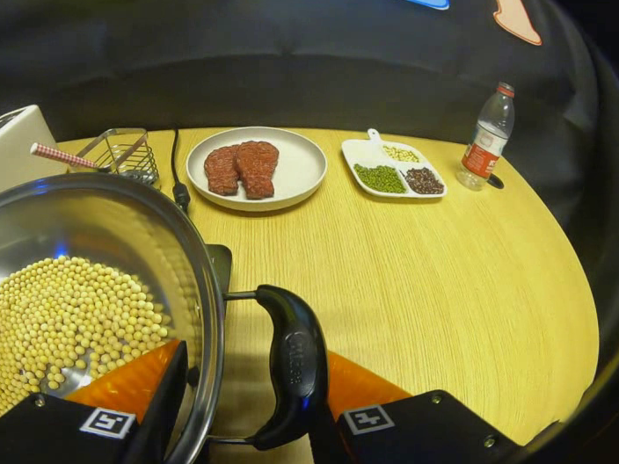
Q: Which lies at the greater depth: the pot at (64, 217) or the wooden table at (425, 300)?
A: wooden table
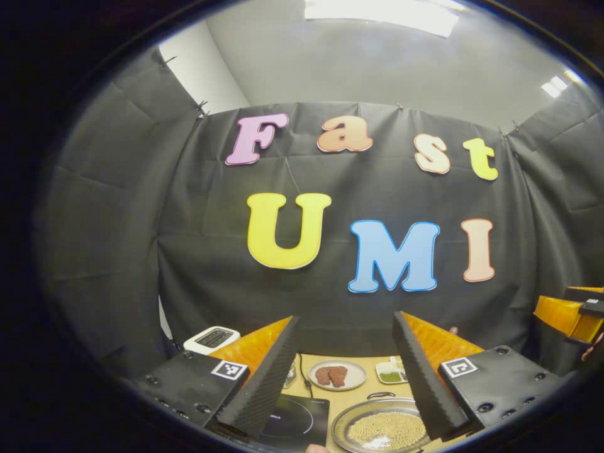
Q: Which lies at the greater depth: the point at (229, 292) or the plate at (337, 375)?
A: point at (229, 292)
